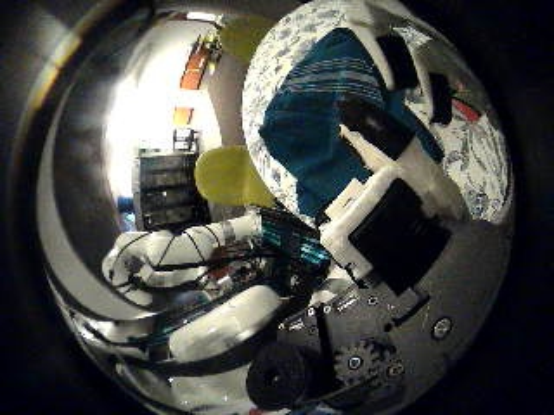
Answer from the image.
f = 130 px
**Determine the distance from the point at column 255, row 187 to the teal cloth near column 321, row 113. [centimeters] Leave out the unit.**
84.2

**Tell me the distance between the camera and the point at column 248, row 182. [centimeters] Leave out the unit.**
107.4

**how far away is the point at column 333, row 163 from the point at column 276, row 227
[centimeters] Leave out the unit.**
35.6

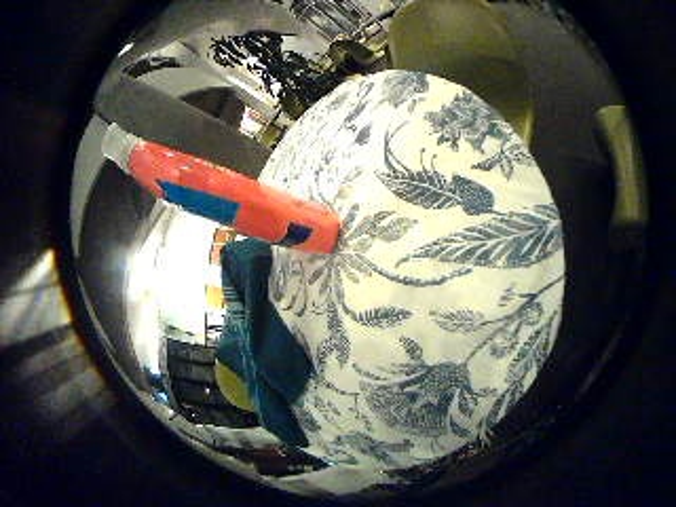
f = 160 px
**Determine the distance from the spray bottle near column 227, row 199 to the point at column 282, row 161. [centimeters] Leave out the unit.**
41.1

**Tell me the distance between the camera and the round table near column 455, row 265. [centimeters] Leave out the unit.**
8.9

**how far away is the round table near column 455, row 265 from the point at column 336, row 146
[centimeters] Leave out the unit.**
22.2

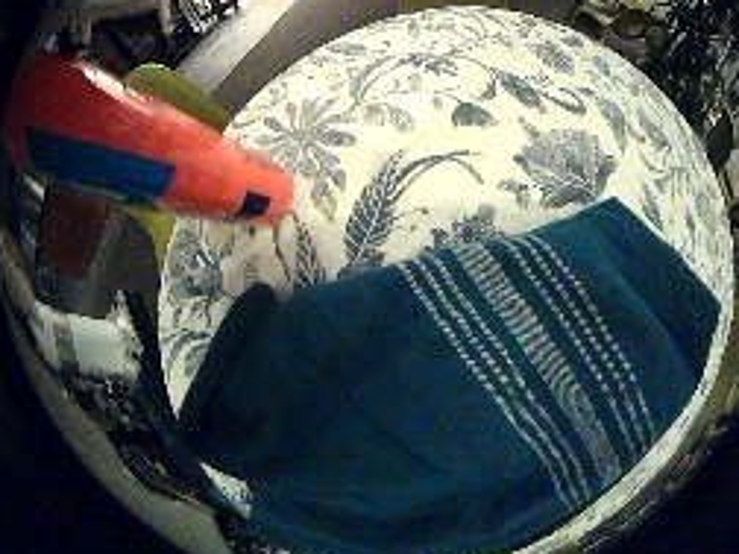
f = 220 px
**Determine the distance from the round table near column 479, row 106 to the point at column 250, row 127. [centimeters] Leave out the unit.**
22.1

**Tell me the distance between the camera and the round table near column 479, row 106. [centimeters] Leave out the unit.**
13.5

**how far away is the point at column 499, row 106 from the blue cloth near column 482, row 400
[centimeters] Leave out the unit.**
21.5

